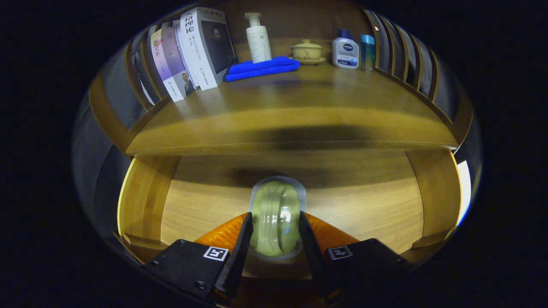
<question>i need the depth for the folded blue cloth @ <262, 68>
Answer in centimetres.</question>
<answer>About 19.8 cm.</answer>
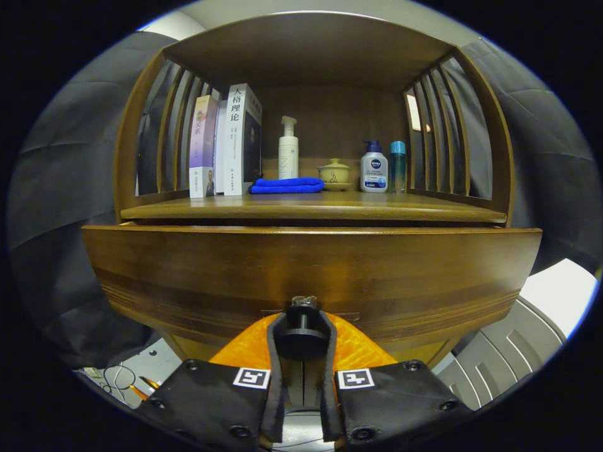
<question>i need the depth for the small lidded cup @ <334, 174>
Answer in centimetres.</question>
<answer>About 43.0 cm.</answer>
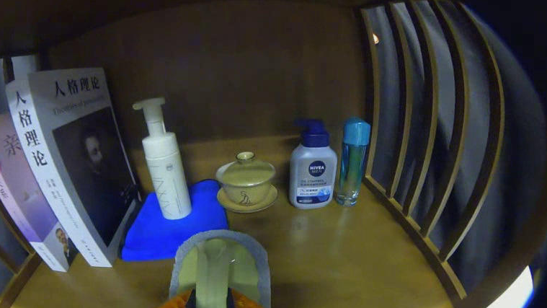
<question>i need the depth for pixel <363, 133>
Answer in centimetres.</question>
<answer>About 28.8 cm.</answer>
